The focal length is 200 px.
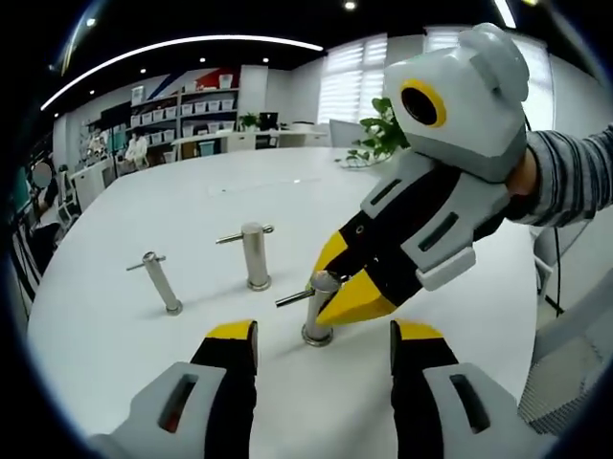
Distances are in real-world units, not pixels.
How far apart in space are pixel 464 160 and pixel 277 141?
4033 millimetres

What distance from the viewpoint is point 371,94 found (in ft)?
8.698

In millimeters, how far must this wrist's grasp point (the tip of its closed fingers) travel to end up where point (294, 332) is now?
50

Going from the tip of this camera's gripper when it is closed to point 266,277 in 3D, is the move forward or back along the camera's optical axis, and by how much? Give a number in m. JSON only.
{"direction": "forward", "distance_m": 0.076}

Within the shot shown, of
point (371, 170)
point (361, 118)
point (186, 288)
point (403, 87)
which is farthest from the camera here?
point (361, 118)

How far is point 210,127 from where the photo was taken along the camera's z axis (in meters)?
3.717

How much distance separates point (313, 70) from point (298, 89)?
75.5 cm

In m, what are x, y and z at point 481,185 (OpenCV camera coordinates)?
(0.083, -0.025, 0.077)

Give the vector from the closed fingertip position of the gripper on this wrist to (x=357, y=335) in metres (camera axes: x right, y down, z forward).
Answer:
(0.029, 0.028, 0.039)

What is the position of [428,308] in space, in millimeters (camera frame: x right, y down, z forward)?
(116, 79, 182)

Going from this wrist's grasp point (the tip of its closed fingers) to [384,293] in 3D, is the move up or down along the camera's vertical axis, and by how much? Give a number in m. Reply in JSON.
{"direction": "up", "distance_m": 0.028}

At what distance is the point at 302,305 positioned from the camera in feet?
0.590

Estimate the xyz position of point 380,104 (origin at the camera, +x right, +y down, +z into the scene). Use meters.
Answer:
(0.250, -0.527, 0.675)

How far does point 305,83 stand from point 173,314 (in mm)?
5445

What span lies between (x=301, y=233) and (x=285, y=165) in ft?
1.470

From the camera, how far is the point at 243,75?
12.266 ft

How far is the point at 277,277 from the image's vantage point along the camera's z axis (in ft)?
0.681

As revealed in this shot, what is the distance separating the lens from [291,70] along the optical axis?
14.264ft

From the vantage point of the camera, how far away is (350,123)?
4.226 feet

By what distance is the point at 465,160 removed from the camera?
77mm

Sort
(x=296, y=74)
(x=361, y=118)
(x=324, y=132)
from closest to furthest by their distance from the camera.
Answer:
(x=361, y=118) → (x=324, y=132) → (x=296, y=74)

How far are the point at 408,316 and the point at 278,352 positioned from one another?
12.6 cm

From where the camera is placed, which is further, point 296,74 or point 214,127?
point 296,74

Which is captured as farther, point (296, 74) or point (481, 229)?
point (296, 74)

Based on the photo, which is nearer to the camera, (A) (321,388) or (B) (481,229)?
(B) (481,229)

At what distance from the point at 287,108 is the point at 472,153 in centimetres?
600.5

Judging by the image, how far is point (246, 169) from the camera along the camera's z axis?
59.2cm
